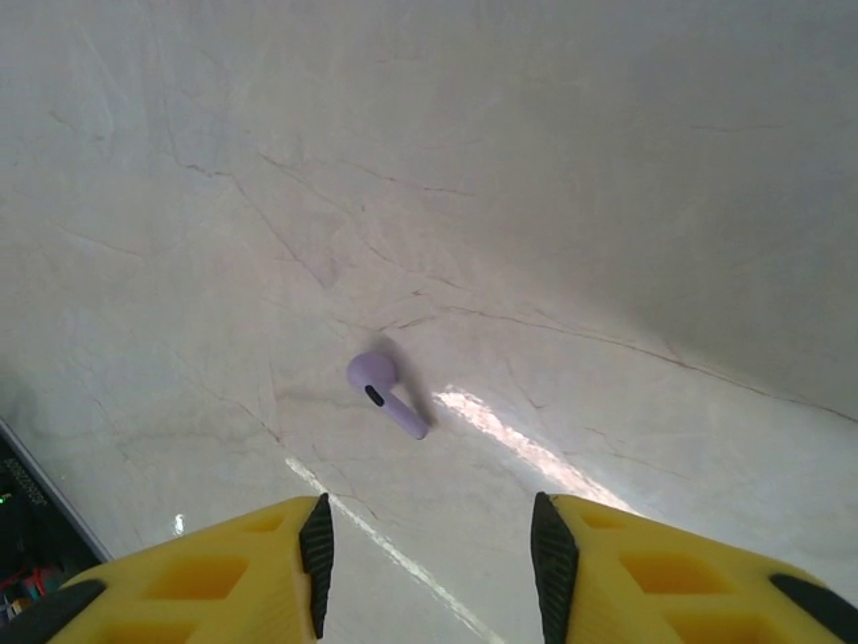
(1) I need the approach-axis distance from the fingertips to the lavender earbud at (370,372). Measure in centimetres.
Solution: 7.3 centimetres
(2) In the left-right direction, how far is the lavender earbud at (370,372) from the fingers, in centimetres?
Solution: Left by 1.8 centimetres
